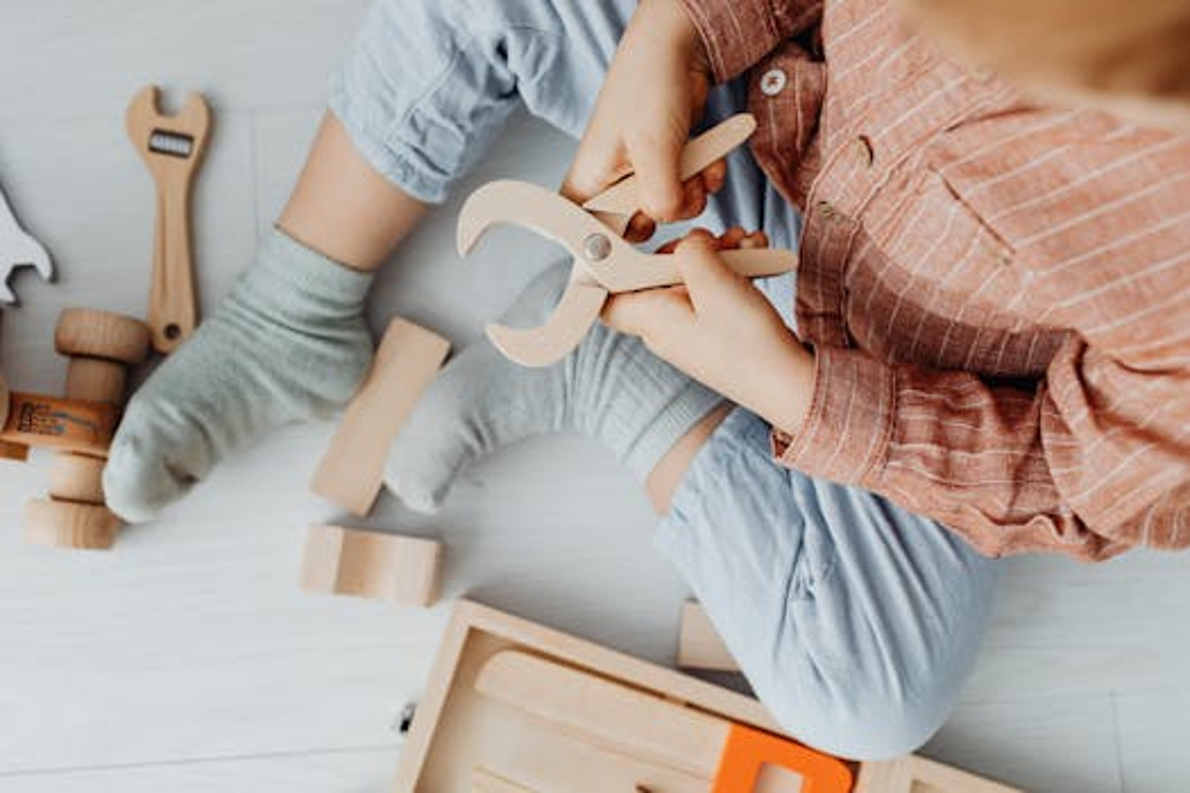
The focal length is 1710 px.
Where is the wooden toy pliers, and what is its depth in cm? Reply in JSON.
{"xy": [599, 245], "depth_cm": 71.6}
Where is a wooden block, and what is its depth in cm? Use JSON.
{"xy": [379, 415], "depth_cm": 93.3}
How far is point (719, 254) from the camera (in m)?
0.71
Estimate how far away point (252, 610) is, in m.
0.93
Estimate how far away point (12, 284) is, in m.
0.94
